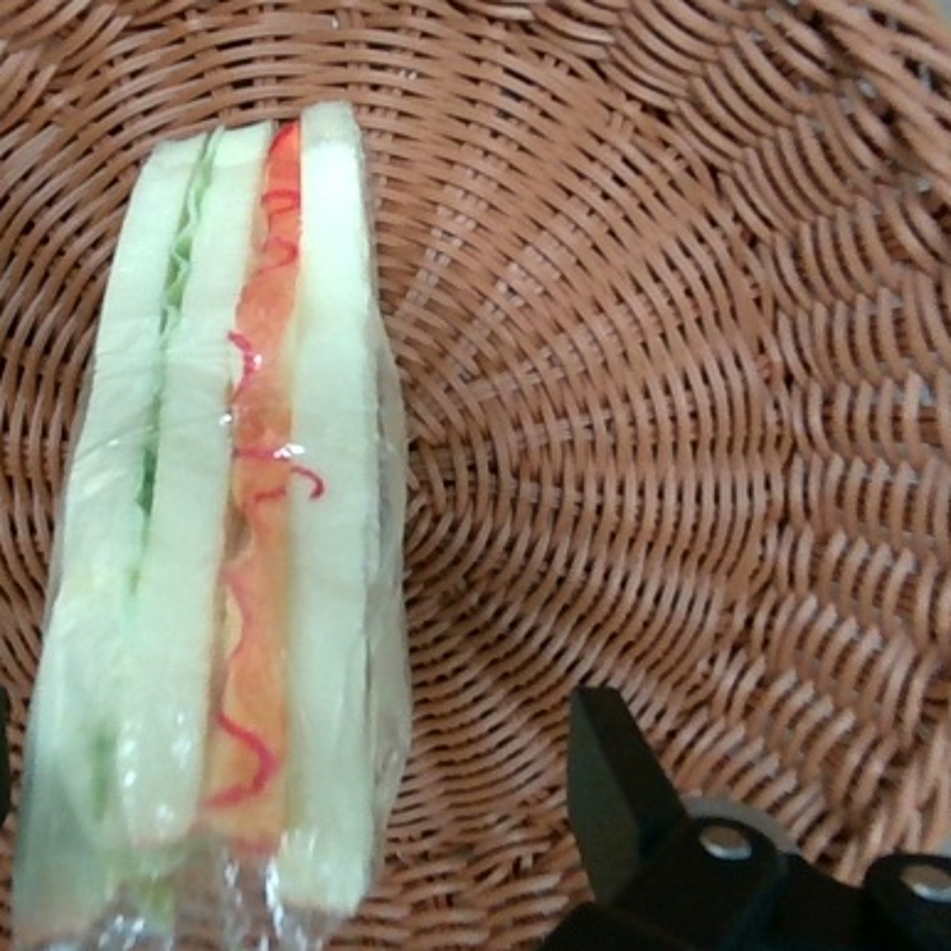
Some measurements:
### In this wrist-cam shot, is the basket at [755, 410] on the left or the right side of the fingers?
right

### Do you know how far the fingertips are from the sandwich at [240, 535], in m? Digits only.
0.036

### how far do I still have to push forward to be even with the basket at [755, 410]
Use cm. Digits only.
6.8

